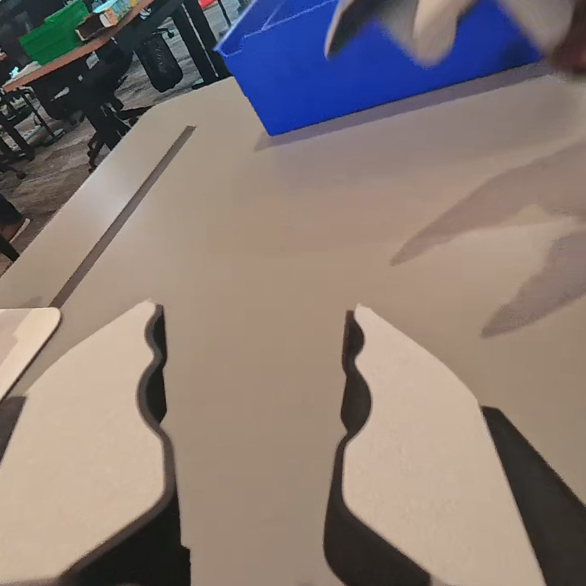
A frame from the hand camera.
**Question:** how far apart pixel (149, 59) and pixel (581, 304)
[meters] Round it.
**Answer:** 3.52 m

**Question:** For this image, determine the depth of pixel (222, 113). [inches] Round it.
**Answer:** 27 in

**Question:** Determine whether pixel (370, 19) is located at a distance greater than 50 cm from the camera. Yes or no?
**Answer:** no

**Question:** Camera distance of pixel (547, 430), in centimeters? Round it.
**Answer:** 21 cm

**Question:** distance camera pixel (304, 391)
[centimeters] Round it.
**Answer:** 27 cm

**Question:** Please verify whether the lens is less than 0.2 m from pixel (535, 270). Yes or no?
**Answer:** no

